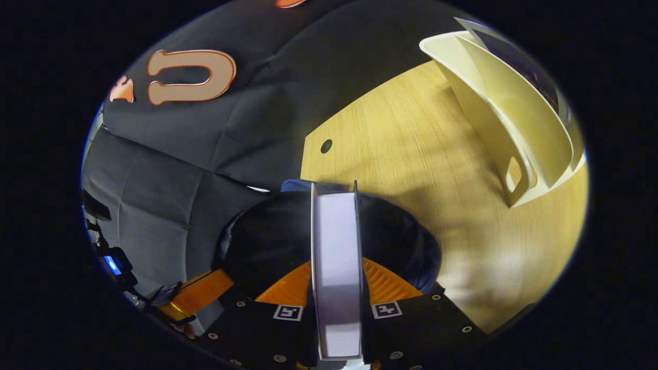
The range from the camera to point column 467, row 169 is 21.8 centimeters.
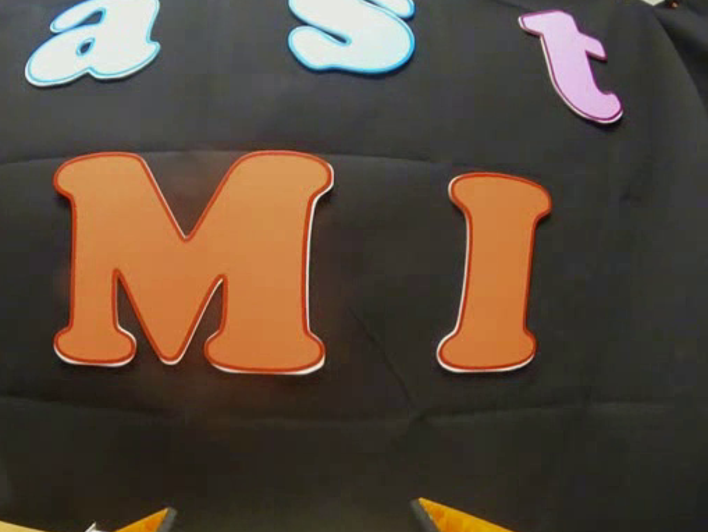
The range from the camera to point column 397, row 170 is 57.3 centimeters.
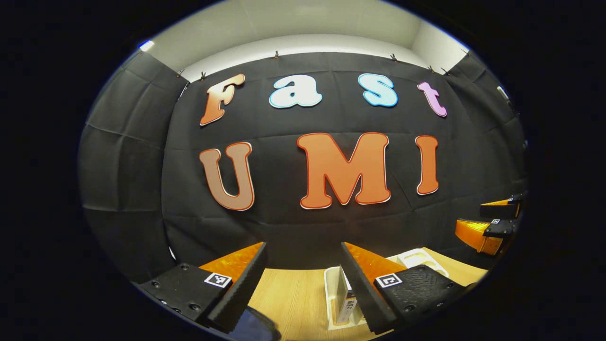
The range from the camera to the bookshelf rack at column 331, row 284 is 37.9 centimeters.
